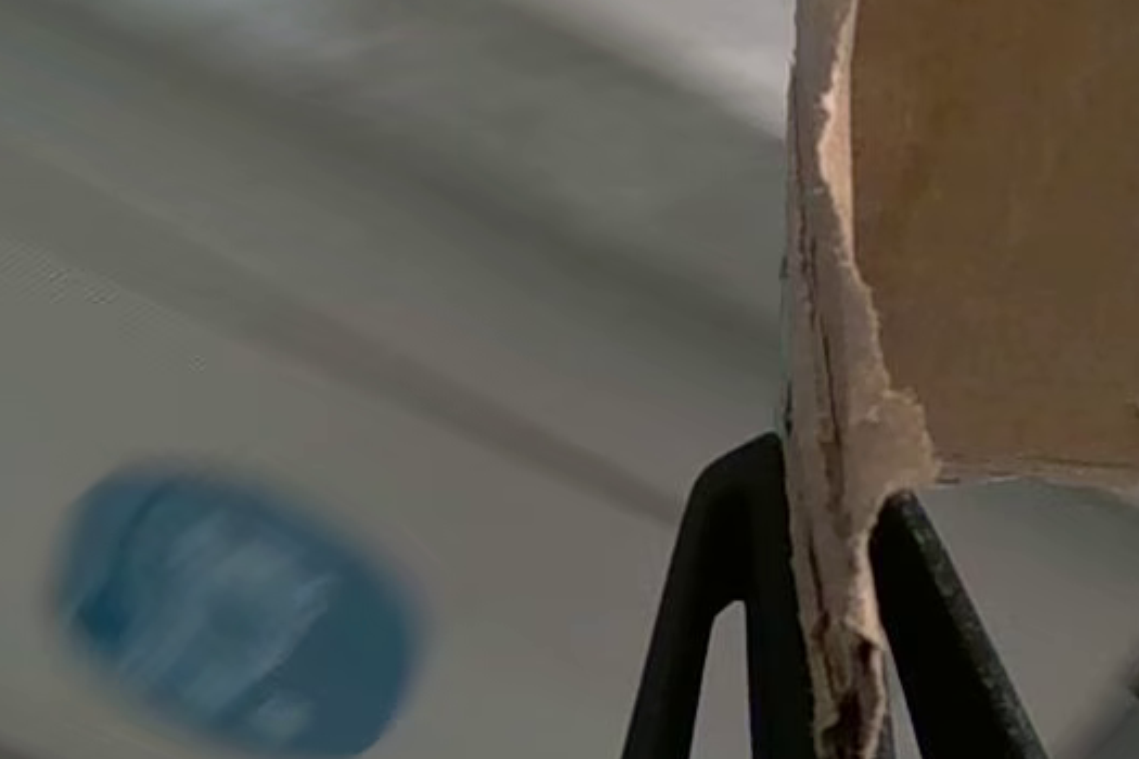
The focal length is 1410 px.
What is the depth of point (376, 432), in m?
0.328
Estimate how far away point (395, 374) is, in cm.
31.8
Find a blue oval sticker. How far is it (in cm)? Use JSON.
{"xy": [233, 614], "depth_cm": 36.5}
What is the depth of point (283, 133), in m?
0.289
